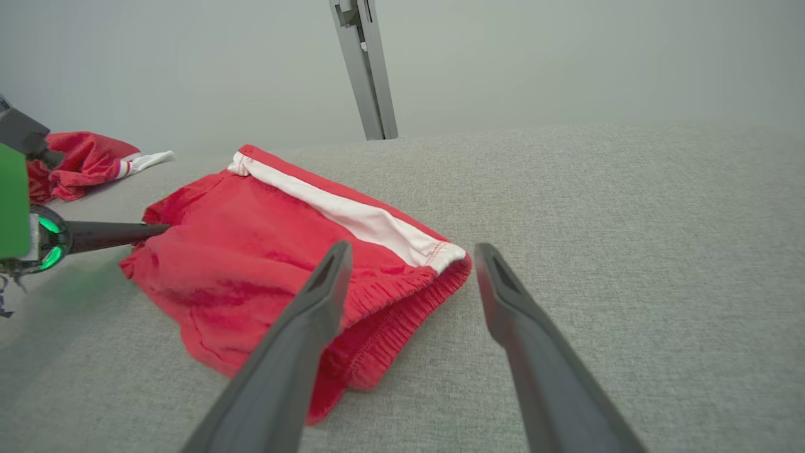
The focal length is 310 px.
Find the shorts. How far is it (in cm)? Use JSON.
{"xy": [264, 251], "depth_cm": 23.1}
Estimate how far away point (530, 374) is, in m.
0.066
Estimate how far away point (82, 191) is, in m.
0.440
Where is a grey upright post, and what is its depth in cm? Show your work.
Position in the image: (368, 68)
Edges: (347, 71), (385, 65)
Span in pixels = sqrt((385 - 347)^2 + (71 - 65)^2) = 38 px
Physical span ≈ 7.8 cm
Distance = focal length * physical span / span in pixels = 310 * 7.8 / 38 = 63.6 cm
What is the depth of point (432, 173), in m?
0.304
